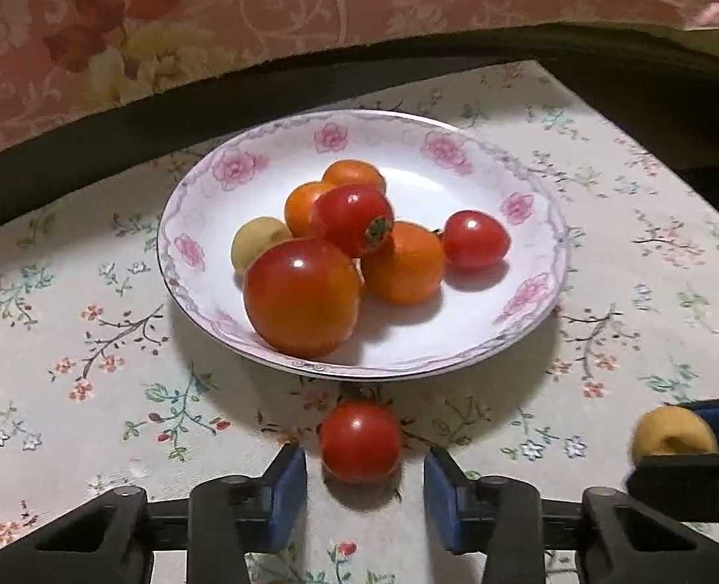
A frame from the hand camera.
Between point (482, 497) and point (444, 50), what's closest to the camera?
point (482, 497)
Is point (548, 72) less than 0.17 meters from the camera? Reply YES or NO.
NO
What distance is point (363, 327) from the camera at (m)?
about 0.204 meters
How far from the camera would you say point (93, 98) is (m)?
about 0.236 meters
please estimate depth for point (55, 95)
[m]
about 0.225 meters
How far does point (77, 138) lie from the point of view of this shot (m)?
about 0.250 meters
